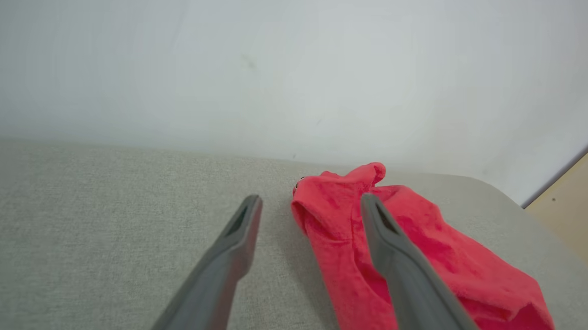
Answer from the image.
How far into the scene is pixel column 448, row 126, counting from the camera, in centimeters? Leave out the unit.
64.4
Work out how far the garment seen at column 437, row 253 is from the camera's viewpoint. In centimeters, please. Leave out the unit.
19.1
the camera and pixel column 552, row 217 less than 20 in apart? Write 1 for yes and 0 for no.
0
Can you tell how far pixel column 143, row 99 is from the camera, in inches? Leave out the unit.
16.2
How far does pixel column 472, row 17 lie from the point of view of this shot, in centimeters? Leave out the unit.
48.5
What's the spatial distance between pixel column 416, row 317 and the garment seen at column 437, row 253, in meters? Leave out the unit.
0.161
